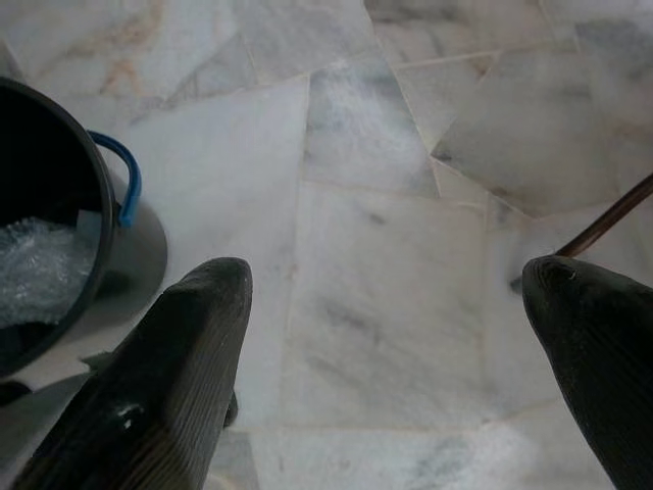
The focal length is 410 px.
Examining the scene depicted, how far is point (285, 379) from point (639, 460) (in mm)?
639

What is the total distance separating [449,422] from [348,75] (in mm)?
624

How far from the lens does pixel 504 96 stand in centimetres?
75.6

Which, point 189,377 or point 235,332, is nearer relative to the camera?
point 189,377

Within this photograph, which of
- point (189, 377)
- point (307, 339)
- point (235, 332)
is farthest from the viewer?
point (307, 339)

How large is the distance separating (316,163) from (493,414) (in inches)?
20.71

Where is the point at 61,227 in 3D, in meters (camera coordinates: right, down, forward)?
(-0.384, -0.019, 0.603)

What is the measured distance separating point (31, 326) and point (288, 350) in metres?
0.36

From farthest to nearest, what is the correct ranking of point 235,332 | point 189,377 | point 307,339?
point 307,339
point 235,332
point 189,377

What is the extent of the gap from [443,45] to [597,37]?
327mm

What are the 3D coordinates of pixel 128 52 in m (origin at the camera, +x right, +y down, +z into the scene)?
(-0.340, -0.326, 0.714)

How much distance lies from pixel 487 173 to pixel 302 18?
0.43 metres

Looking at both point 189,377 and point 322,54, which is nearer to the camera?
point 189,377

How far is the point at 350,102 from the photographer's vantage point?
2.383 feet

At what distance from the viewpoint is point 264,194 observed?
698 millimetres

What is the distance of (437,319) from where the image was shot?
0.70 meters

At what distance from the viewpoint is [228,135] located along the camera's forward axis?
707 mm

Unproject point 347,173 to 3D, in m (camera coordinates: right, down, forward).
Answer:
(0.041, -0.116, 0.712)

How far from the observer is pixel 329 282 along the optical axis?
0.69 metres

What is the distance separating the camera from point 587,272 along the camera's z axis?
0.08m

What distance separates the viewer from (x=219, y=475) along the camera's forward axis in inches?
25.27

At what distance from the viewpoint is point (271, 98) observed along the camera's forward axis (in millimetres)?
718
